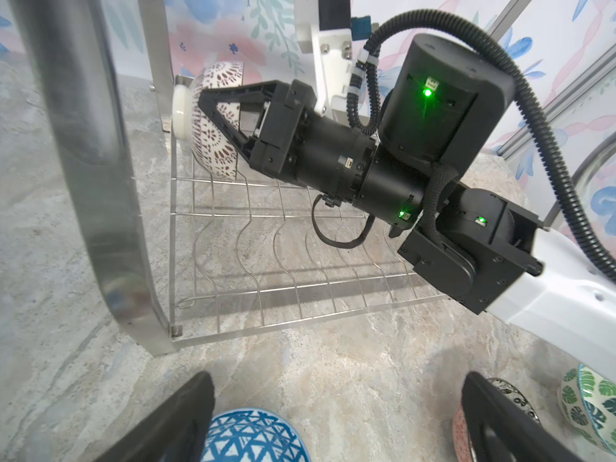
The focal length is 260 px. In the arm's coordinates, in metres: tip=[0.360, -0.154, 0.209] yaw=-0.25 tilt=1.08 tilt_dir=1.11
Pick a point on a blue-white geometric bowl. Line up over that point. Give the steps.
Blue-white geometric bowl: at (250, 435)
Spot straight below the gripper: (260, 405)
Offset right in the image ≈ -0.008 m
Offset up in the image ≈ -0.022 m
Image right, in the arm's axes = (cos(yaw), sin(yaw)) = (cos(-0.25), sin(-0.25)) = (0.969, -0.247)
Image up, in the arm's axes = (-sin(yaw), cos(yaw)) = (0.247, 0.969)
Move = offset right · image right + offset up · image up = -0.008 · (0.969, -0.247) + (-0.022) · (0.247, 0.969) = (-0.013, -0.019) m
Goal = tip + move = (0.360, -0.154) + (-0.013, -0.019) = (0.347, -0.173) m
Distance to move = √((-0.013)² + (-0.019)²) = 0.023 m
Lined up already (within 0.02 m)? 0.023 ≥ 0.02, so no
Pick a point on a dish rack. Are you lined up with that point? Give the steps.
Dish rack: at (258, 278)
Spot straight below the gripper: (260, 405)
Offset right in the image ≈ -0.022 m
Offset up in the image ≈ 0.119 m
Image right, in the arm's axes = (cos(yaw), sin(yaw)) = (cos(-0.25), sin(-0.25)) = (0.969, -0.247)
Image up, in the arm's axes = (-sin(yaw), cos(yaw)) = (0.247, 0.969)
Move = offset right · image right + offset up · image up = -0.022 · (0.969, -0.247) + 0.119 · (0.247, 0.969) = (0.008, 0.121) m
Goal = tip + move = (0.360, -0.154) + (0.008, 0.121) = (0.368, -0.033) m
Distance to move = √(0.008² + 0.121²) = 0.121 m
Lined up (within 0.02 m)? 0.121 ≥ 0.02, so no
